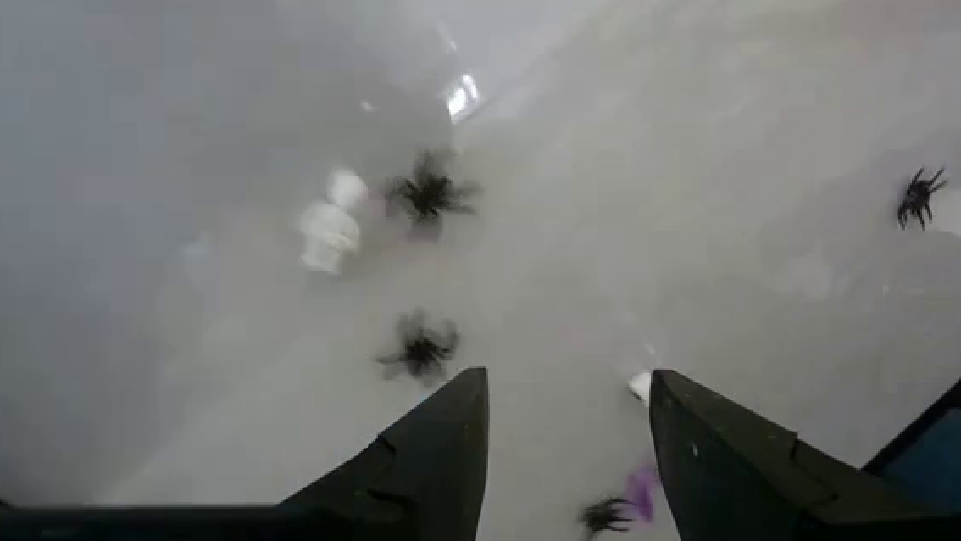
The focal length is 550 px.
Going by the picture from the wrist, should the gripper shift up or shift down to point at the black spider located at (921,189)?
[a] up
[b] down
a
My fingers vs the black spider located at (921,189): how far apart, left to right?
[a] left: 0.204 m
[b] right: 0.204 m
b
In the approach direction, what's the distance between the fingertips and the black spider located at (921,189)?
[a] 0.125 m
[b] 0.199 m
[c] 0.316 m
b
